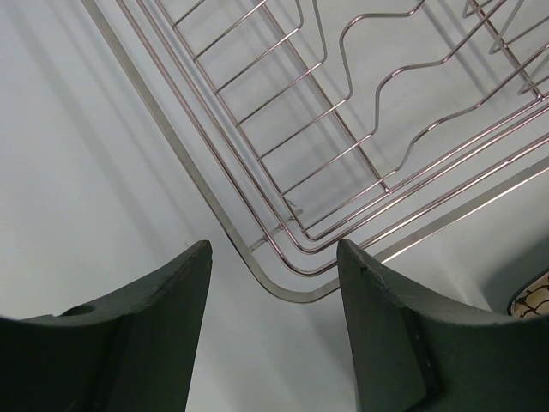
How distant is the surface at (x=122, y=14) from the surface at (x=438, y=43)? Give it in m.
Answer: 0.249
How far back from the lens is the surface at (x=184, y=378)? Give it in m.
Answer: 0.108
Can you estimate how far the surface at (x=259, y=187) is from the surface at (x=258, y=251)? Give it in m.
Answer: 0.051
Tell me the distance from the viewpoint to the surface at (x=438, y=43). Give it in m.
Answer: 0.232
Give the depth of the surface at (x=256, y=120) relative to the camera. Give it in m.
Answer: 0.258
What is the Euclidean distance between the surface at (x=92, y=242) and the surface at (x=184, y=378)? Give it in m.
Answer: 0.230
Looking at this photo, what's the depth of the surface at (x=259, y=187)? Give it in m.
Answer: 0.260
